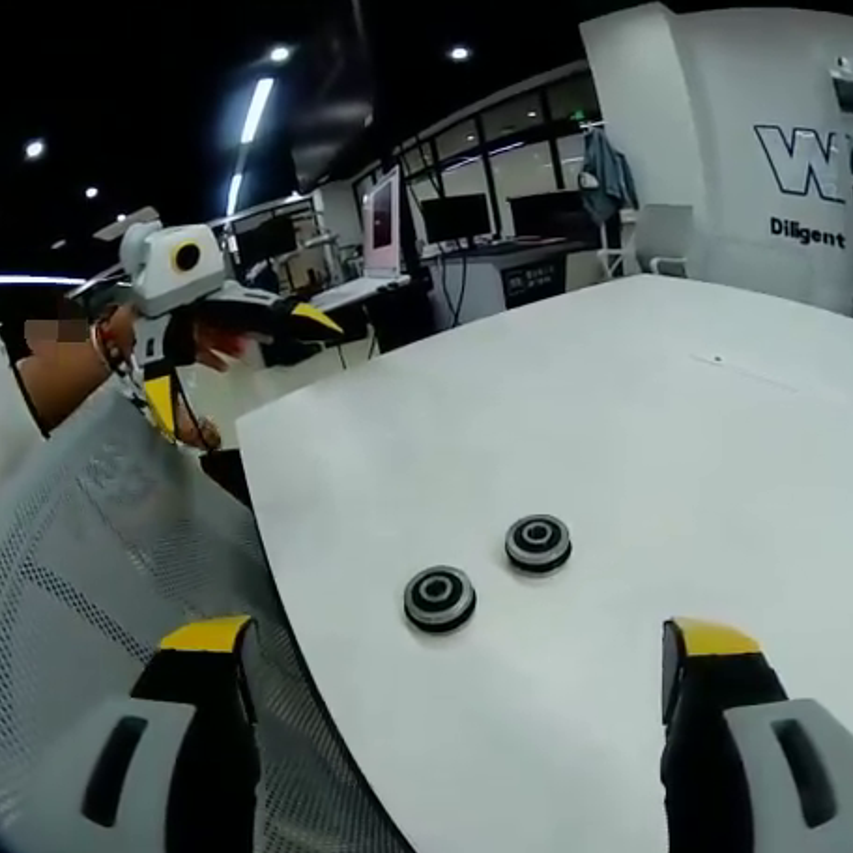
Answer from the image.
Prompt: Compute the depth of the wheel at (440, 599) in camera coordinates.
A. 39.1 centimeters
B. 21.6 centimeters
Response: B.

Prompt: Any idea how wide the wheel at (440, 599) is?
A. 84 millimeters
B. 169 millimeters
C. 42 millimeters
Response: C.

